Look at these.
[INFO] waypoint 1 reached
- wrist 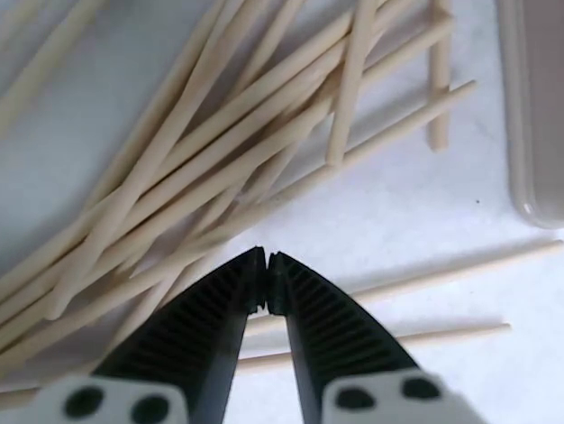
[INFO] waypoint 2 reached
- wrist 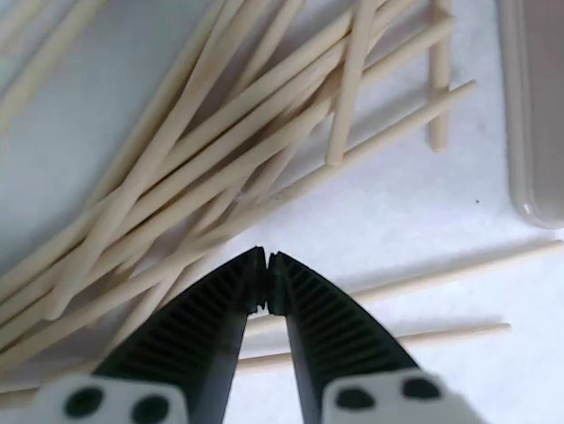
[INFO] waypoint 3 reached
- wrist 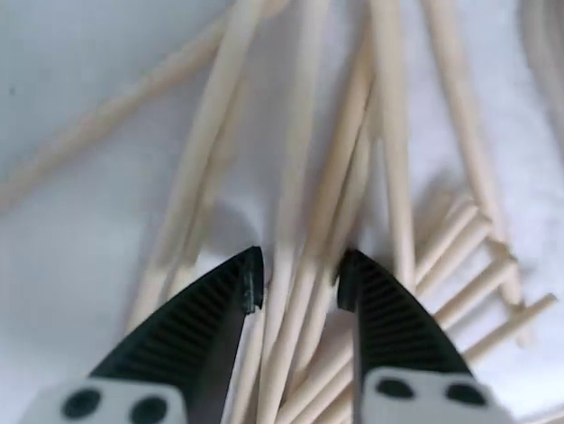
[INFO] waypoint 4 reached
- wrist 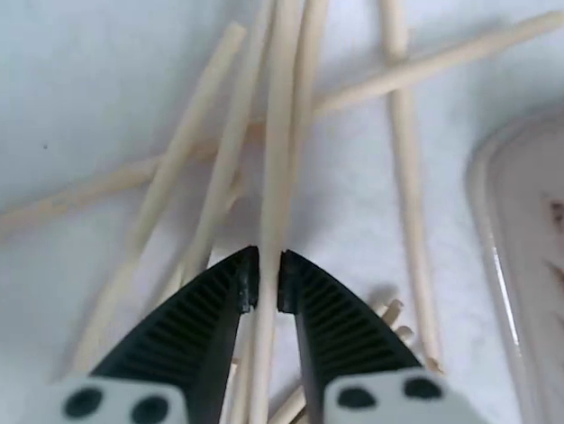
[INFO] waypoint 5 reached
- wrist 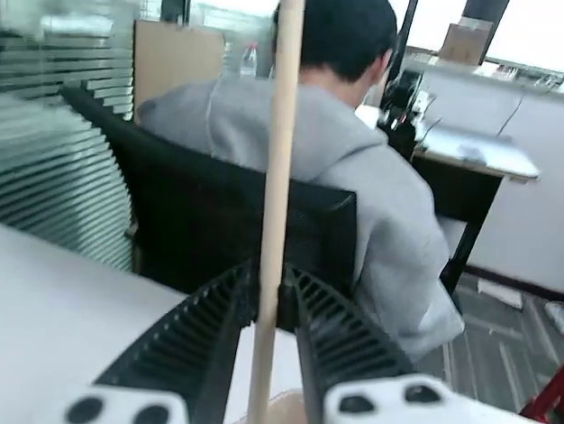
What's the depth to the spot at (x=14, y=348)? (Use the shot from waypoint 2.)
12.7 centimeters
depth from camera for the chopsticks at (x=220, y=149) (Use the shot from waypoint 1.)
13.0 centimeters
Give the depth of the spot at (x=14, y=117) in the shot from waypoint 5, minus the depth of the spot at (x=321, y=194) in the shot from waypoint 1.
66.2 centimeters
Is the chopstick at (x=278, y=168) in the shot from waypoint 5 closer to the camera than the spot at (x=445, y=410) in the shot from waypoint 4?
No
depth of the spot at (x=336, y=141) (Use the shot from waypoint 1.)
12.6 centimeters
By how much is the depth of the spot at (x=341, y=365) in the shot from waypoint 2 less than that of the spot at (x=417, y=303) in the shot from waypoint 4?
4.4 centimeters
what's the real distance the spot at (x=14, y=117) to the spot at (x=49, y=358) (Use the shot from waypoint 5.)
61.1 centimeters
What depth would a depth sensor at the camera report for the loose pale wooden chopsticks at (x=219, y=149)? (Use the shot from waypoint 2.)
13.0 centimeters
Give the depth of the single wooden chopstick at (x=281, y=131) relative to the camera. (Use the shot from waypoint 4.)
11.7 centimeters
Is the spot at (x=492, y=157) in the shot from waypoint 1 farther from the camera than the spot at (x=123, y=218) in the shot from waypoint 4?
Yes
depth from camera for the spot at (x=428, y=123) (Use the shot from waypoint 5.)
177.8 centimeters
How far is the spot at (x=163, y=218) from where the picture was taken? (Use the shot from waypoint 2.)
13.0 centimeters
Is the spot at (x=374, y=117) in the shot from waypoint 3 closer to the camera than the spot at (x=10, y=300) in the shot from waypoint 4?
Yes
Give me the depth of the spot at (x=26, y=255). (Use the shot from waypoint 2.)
13.1 centimeters
